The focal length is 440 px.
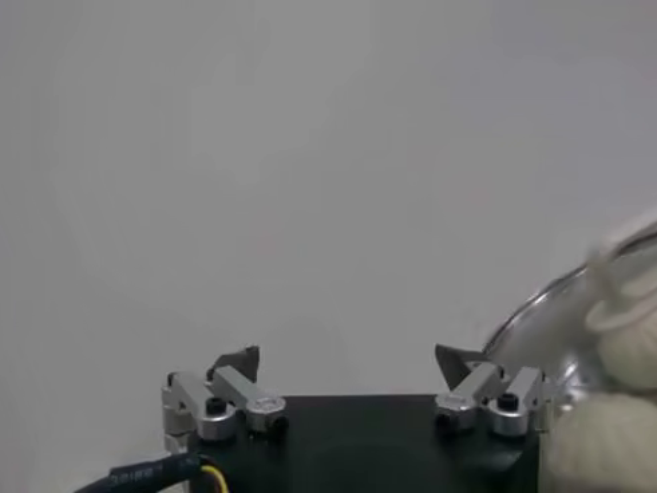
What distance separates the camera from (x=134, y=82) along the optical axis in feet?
1.976

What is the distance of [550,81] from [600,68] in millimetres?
64

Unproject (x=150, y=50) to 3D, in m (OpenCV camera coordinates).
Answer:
(-0.244, -0.268, 0.598)

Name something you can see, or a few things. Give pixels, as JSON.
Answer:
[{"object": "buns", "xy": [621, 448]}]

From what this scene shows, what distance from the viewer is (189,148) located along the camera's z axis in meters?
0.605

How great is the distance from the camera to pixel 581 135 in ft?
1.883

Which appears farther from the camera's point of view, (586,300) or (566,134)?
(566,134)

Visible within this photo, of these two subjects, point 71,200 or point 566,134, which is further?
point 71,200

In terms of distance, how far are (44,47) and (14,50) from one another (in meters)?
0.045

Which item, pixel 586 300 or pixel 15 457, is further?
pixel 15 457

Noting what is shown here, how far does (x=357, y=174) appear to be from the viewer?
1.949 ft

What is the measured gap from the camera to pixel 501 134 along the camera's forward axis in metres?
0.579

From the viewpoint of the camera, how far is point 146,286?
2.047 feet

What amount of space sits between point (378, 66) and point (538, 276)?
35.3cm

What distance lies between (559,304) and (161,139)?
526mm

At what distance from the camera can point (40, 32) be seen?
0.603m

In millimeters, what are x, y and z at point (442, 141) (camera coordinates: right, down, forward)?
(150, -139, 584)

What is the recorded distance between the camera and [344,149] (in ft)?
1.943
